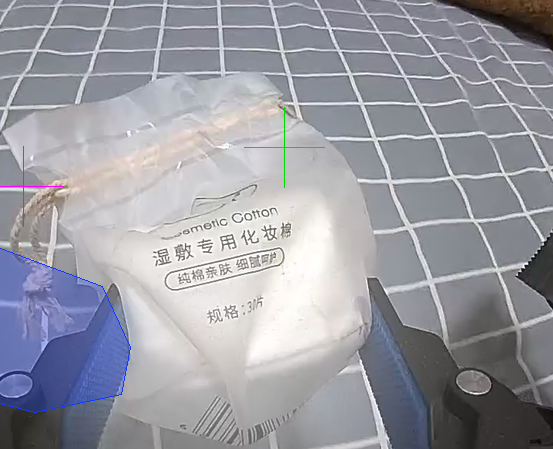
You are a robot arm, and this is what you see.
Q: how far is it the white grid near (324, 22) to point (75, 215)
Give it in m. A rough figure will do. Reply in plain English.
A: I get 0.36 m.
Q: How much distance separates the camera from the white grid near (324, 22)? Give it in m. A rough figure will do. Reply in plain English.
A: Looks like 0.41 m.
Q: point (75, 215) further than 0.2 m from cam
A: no
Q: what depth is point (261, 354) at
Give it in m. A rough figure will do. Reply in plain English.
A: Close to 0.10 m.
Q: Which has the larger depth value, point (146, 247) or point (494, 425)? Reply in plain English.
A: My answer is point (146, 247).
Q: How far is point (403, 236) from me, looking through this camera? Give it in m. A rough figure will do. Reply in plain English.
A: It's 0.27 m away.
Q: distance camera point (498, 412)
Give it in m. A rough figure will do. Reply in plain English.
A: About 0.07 m from the camera.
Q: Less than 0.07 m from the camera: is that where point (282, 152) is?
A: no
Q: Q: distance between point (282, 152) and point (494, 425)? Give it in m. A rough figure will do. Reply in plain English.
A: Roughly 0.10 m.
